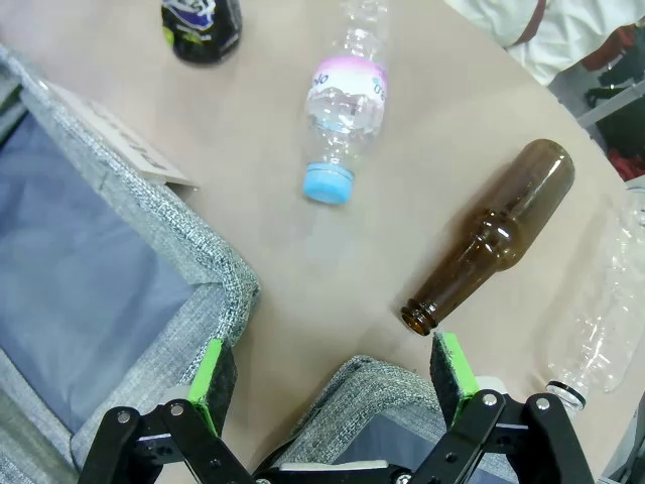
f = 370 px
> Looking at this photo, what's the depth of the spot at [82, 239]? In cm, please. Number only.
22.9
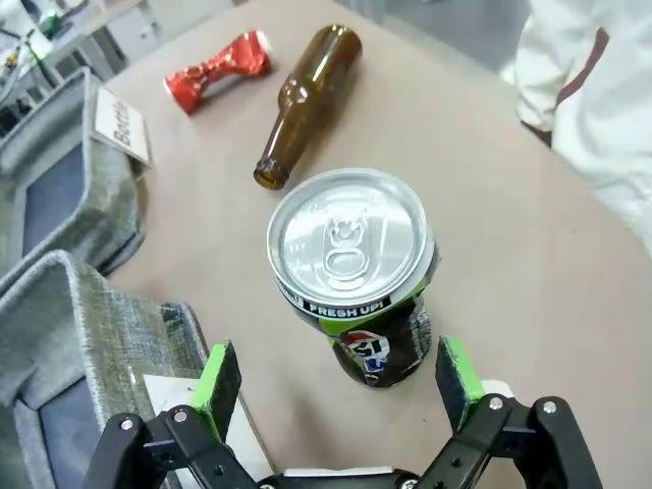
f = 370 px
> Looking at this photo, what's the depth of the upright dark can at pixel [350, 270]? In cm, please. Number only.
11.6
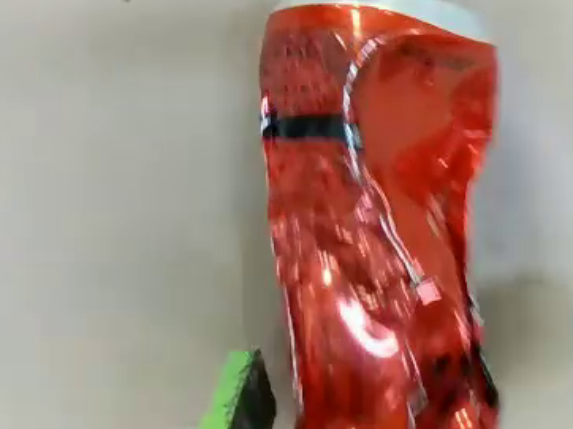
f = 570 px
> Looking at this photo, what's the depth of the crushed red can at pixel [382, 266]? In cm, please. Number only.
11.9
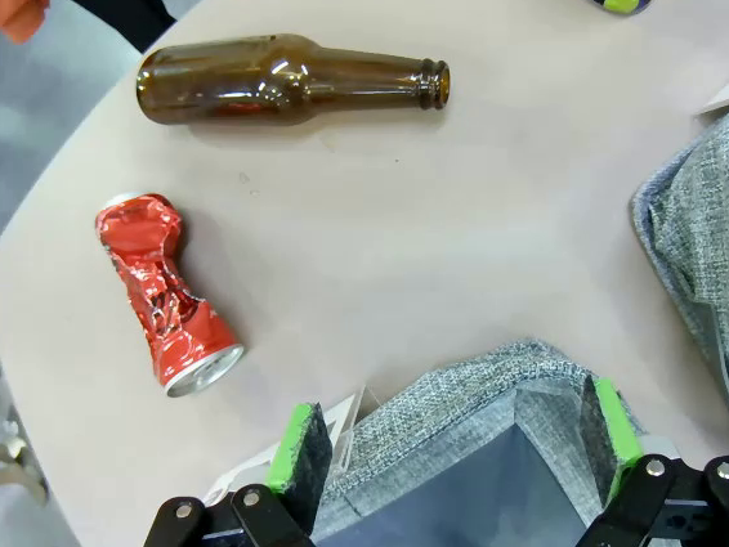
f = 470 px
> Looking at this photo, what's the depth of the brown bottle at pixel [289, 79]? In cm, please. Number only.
23.1
